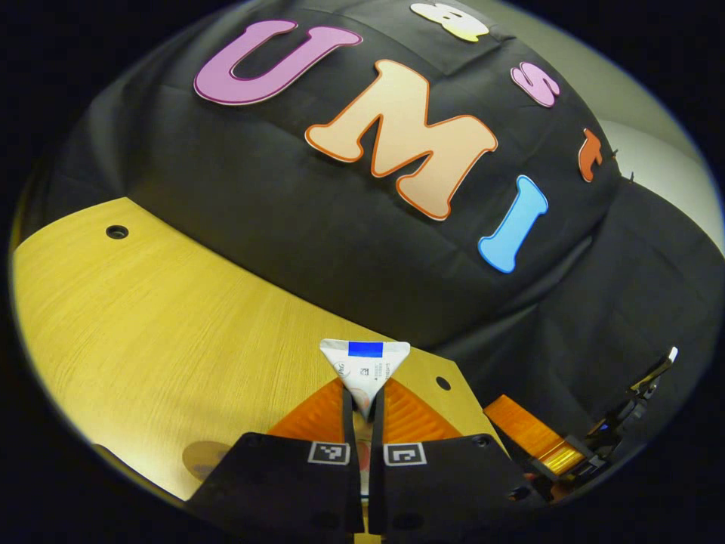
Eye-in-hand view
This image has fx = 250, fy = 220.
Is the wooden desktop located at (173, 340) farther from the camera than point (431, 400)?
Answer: nope
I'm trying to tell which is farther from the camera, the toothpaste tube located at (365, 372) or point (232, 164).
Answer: point (232, 164)
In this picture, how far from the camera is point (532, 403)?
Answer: ~47.7 cm
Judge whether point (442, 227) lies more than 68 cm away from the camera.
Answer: nope
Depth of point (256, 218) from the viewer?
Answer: ~45.0 cm
